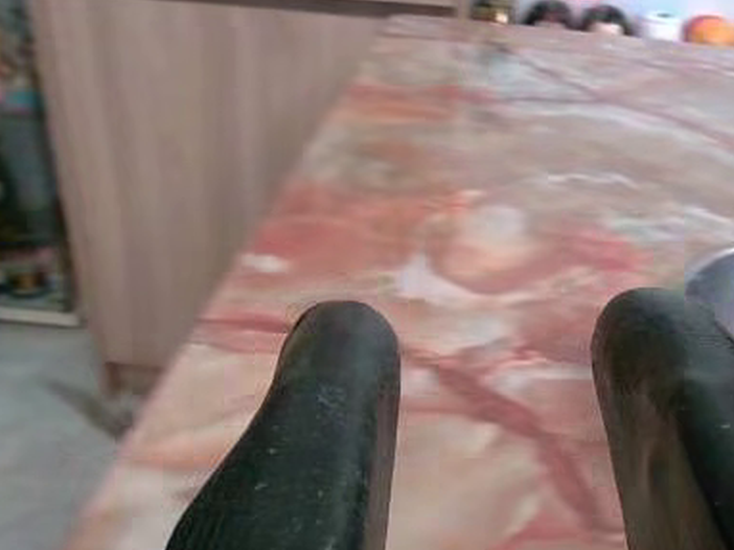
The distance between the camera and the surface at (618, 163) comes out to 48.0 cm.
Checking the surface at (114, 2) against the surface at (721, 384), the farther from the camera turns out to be the surface at (114, 2).
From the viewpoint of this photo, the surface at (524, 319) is 30.6 cm away.
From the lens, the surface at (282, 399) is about 7.6 cm away.
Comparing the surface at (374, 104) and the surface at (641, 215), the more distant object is the surface at (374, 104).
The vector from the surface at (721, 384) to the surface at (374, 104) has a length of 51.9 cm.
